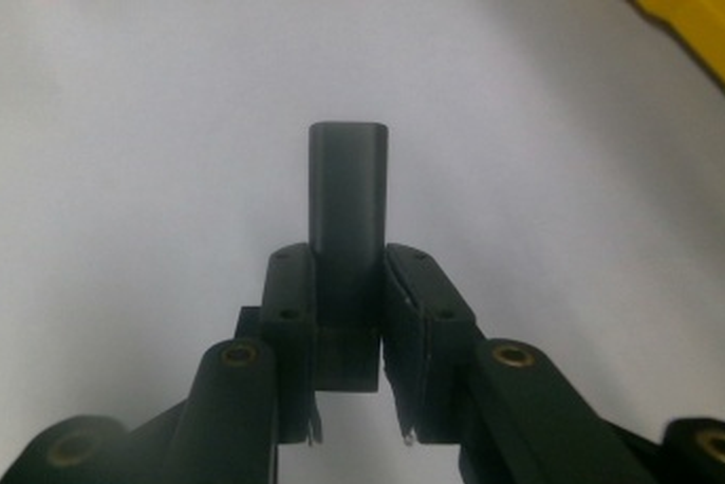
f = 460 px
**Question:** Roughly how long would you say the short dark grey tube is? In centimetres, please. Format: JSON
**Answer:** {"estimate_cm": 4.0}

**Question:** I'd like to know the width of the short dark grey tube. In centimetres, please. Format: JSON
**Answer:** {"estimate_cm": 1.5}

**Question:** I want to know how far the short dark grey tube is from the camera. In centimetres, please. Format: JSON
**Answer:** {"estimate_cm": 9.0}

